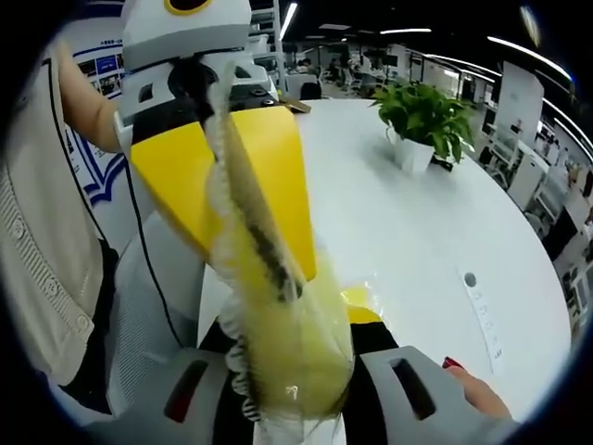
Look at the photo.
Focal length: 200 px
The z-distance from the camera to the surface at x=312, y=201 is 21 inches.
Measured from the camera, the surface at x=169, y=230 is 14 inches away.
Looking through the camera, the surface at x=342, y=134 is about 33 inches away.
The depth at the surface at x=389, y=138 is 32 inches.
From the viewpoint of this photo, the surface at x=356, y=272 is 15 inches away.
Given the surface at x=189, y=310 and the surface at x=442, y=175, the farther one from the lens is the surface at x=442, y=175.
The Euclidean distance from the surface at x=356, y=272 to the surface at x=342, y=134 measures 28 inches.
